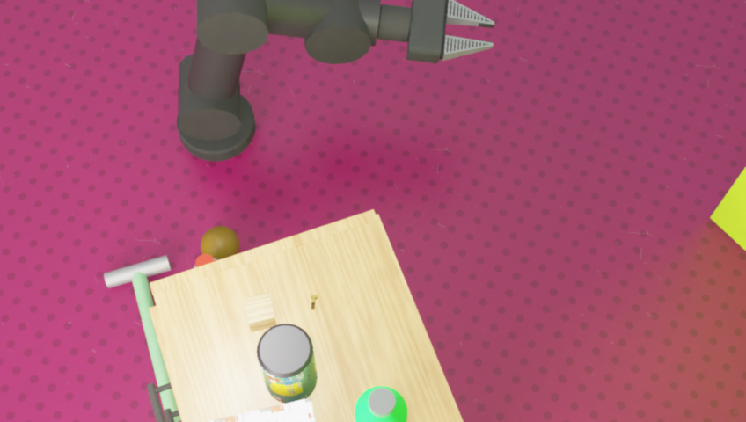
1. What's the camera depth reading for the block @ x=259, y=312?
approx. 1.32 meters
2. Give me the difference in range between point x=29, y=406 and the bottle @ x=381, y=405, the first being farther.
approx. 0.56 meters
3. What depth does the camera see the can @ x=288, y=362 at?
approx. 1.20 meters
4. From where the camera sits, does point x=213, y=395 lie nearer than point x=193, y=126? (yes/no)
yes
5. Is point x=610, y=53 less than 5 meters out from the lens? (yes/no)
yes
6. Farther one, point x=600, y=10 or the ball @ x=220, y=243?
point x=600, y=10
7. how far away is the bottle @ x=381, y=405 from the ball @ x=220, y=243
approx. 0.69 meters
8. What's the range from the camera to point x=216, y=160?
approx. 1.90 meters
